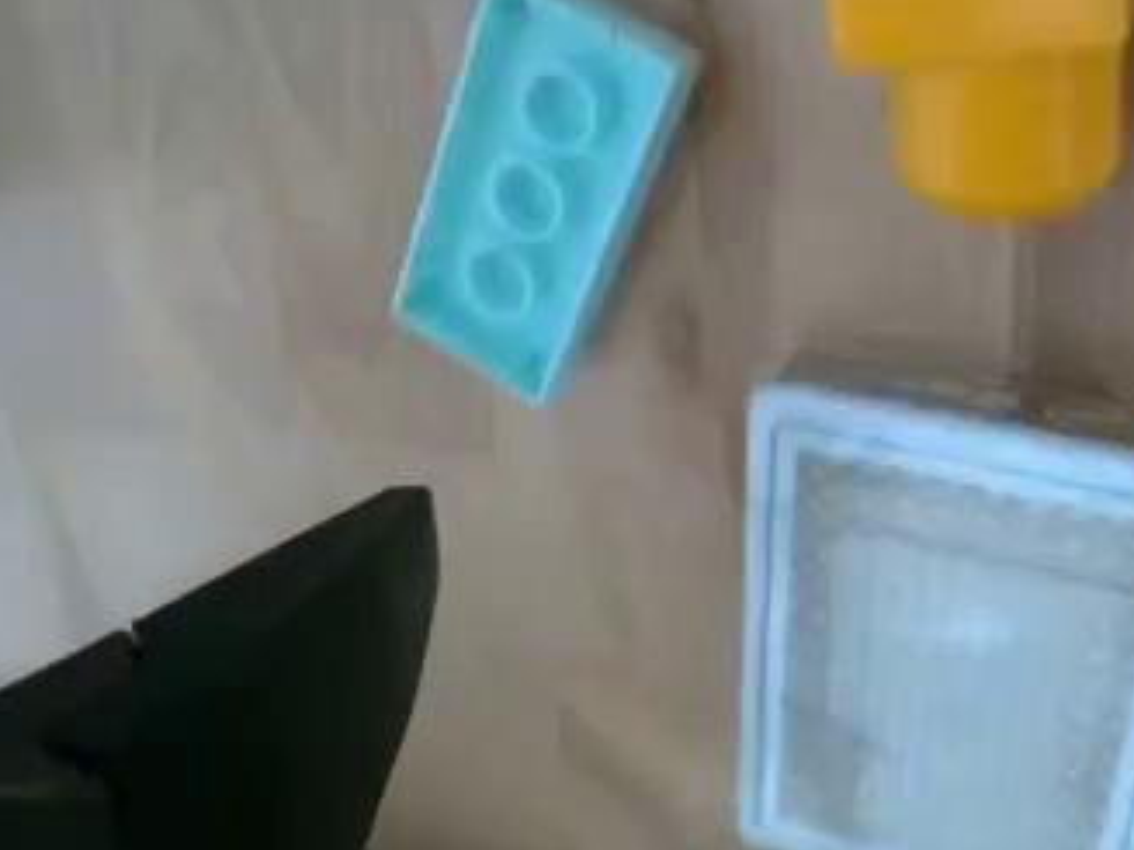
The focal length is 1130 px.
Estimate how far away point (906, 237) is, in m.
0.181
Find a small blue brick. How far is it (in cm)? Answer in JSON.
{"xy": [573, 81], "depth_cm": 17.7}
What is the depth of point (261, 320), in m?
0.256
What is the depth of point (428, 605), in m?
0.105
